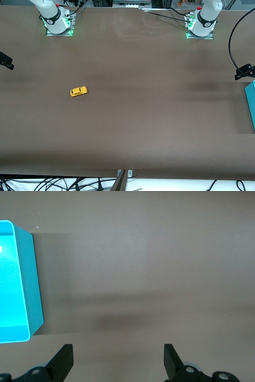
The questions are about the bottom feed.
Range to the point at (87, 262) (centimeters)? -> Around 51.7 cm.
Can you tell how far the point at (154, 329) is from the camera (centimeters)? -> 57.5 cm, roughly.
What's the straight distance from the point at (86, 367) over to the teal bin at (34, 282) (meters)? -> About 0.362 m.
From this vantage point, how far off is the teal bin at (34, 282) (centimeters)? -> 48.0 cm from the camera.
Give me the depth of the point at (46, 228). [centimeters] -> Maybe 49.2 cm.
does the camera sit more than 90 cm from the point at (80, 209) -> no
